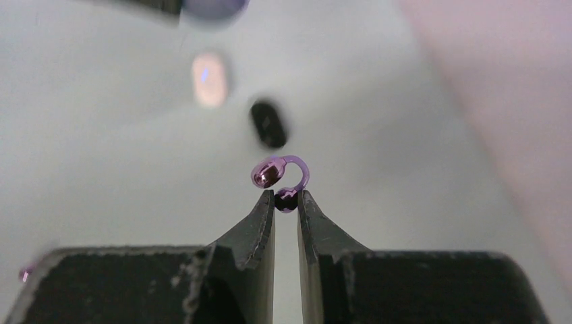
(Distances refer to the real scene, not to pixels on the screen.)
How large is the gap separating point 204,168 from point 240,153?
0.156 ft

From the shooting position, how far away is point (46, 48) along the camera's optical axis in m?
0.314

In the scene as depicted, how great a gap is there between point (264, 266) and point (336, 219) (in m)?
0.326

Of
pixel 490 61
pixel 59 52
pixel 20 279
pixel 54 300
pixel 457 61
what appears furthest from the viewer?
pixel 457 61

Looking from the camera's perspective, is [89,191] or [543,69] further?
[543,69]

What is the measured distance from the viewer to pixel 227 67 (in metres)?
0.381

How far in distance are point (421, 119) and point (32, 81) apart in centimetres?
52.2

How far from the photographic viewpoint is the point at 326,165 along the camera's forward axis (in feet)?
1.305

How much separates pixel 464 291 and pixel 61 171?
0.363 m

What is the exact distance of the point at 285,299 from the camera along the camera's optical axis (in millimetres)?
339

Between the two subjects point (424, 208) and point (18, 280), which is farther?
point (424, 208)

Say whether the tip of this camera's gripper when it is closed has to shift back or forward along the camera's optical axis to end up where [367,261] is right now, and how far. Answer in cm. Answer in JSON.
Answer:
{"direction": "back", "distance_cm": 11.5}

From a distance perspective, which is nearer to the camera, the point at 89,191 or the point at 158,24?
the point at 89,191

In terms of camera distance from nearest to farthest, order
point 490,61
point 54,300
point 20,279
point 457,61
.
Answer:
point 54,300
point 20,279
point 490,61
point 457,61

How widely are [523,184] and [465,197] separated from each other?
11.6 cm

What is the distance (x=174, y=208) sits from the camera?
32.1cm

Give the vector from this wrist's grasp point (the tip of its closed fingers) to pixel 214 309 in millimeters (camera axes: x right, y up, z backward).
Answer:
(-9, -3, 111)

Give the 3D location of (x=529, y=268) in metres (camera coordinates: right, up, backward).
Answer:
(0.407, -0.177, -0.483)

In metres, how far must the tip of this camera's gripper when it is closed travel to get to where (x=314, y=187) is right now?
0.238

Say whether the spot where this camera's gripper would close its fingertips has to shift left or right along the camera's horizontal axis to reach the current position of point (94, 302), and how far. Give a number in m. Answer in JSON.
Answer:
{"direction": "left", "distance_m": 0.021}

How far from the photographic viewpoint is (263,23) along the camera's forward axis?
0.416 metres

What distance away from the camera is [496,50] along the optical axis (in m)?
0.443

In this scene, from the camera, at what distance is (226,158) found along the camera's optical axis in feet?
1.160

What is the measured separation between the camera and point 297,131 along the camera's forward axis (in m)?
0.395

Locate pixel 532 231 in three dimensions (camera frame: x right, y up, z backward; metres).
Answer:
(0.432, -0.120, -0.508)

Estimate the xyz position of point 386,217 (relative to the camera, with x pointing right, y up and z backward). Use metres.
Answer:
(0.139, -0.077, -0.411)

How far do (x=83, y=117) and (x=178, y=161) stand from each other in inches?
4.29
